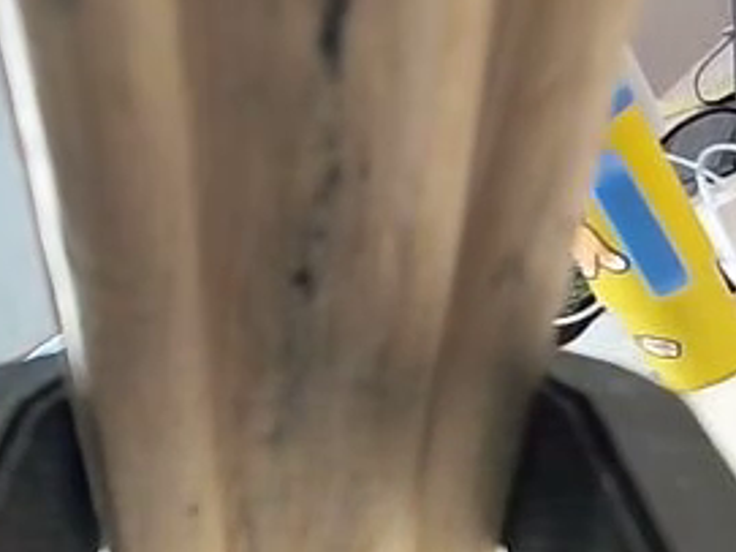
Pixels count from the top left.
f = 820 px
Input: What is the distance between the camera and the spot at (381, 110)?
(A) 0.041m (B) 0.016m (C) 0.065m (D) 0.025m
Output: C
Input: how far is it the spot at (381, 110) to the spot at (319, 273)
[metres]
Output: 0.014m
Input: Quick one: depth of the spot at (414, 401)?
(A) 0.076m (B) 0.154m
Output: A
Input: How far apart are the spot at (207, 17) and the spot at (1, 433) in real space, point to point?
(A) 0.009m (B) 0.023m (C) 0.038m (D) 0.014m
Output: C
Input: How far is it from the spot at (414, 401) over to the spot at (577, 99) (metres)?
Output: 0.029m
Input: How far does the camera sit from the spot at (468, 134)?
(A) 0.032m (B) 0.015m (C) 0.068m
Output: C
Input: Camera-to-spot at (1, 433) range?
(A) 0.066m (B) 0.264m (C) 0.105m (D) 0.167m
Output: A
